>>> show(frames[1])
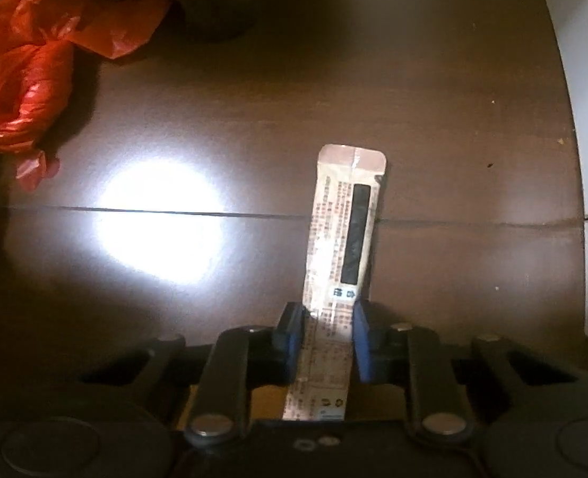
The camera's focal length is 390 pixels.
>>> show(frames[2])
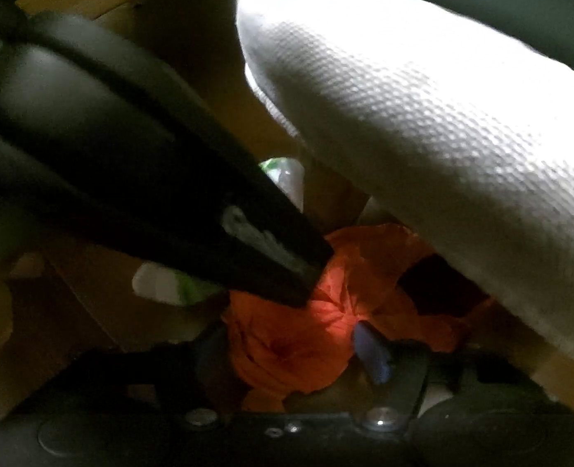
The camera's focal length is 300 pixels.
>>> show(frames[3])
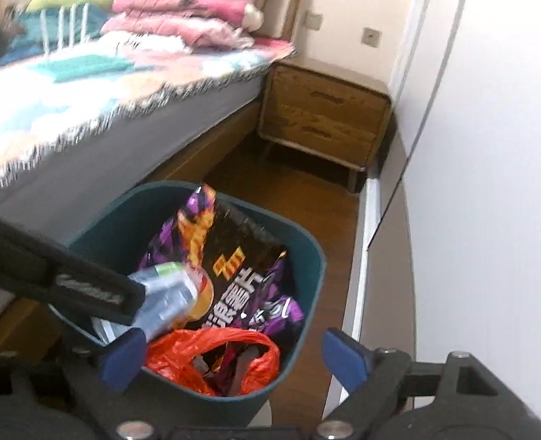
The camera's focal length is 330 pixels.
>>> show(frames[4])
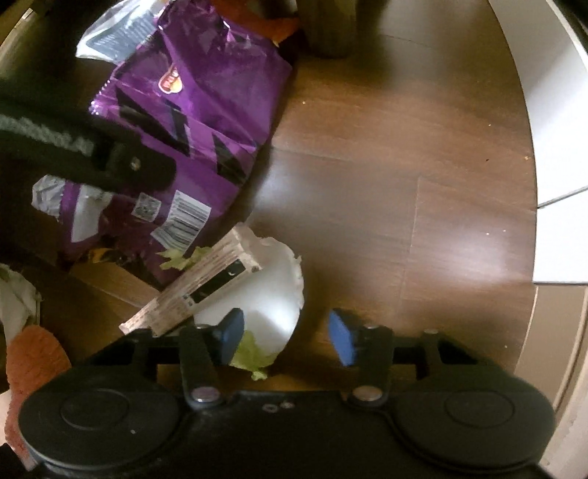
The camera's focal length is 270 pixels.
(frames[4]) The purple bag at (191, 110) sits 6 in from the camera.
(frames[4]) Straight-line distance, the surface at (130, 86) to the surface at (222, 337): 6 in.
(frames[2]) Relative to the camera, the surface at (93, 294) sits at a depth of 10 in.
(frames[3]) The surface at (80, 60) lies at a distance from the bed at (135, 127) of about 13 in.
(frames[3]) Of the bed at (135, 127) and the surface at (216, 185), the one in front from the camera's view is the bed at (135, 127).
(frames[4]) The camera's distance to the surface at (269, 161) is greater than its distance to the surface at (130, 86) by 3 in.
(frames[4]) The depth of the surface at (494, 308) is 7 in.
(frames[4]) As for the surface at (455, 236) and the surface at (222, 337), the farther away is the surface at (455, 236).
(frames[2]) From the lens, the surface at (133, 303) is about 9 in away.
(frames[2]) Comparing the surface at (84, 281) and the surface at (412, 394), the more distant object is the surface at (84, 281).
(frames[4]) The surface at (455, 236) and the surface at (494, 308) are 3 in apart.
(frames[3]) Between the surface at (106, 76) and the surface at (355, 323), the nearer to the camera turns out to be the surface at (106, 76).
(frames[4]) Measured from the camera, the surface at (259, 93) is 7 in away.
